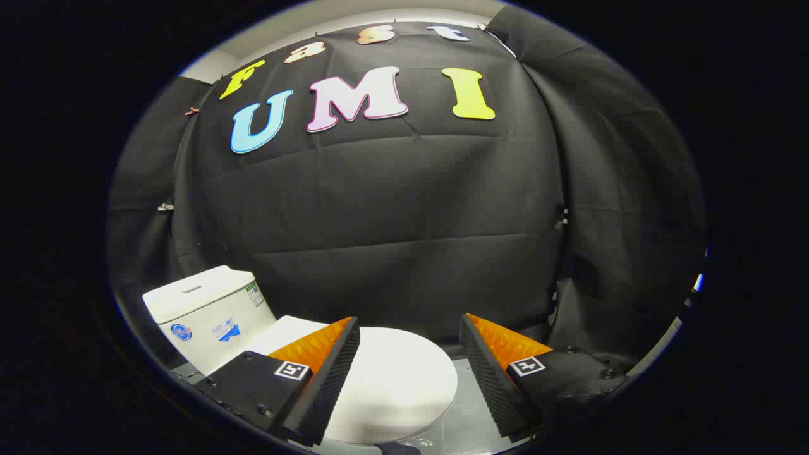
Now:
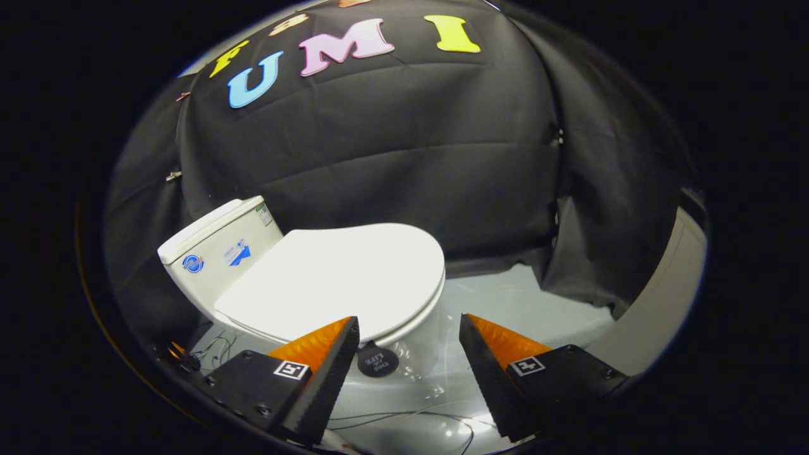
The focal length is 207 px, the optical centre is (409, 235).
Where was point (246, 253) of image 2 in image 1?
[236, 331]
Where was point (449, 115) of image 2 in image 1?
[457, 203]
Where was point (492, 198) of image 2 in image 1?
[494, 288]
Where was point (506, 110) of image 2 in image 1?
[514, 195]
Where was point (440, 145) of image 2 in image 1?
[445, 236]
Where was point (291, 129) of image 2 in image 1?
[289, 199]
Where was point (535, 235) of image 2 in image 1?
[532, 317]
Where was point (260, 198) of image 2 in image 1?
[251, 276]
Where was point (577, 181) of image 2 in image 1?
[579, 263]
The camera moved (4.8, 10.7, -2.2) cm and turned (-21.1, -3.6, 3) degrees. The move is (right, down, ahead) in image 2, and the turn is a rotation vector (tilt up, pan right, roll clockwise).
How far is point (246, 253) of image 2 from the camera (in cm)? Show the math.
In image 1: (236, 331)
Lens distortion: too large to triangulate
Depth ≈ 42.3 cm
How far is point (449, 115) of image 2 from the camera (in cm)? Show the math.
In image 1: (457, 203)
Lens distortion: too large to triangulate
Depth ≈ 57.2 cm
